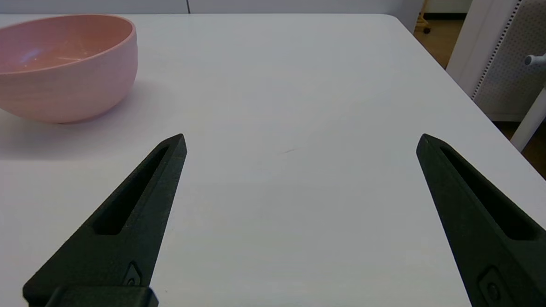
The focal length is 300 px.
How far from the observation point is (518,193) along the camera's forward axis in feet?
0.87

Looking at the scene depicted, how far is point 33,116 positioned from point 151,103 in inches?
4.72

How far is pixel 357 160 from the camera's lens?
0.976 ft

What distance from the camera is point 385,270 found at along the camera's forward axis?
213 millimetres

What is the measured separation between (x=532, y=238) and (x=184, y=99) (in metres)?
0.36

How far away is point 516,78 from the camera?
1.20 meters

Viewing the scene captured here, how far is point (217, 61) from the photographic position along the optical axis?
1.522 feet

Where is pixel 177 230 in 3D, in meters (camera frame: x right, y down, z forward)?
(-0.076, 0.062, 0.239)

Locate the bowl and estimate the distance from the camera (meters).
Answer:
(57,66), 0.268 meters

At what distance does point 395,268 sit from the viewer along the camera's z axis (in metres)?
0.21

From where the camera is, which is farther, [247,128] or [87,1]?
[87,1]

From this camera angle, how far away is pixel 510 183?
274mm

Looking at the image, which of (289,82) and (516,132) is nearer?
(289,82)

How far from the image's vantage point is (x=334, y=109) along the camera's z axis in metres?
0.36

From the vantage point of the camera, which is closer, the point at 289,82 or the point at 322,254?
the point at 322,254

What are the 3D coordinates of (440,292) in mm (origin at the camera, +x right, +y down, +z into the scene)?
(114, 95, 202)

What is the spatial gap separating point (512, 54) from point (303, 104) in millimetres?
1197

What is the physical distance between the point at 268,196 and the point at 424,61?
0.35 meters
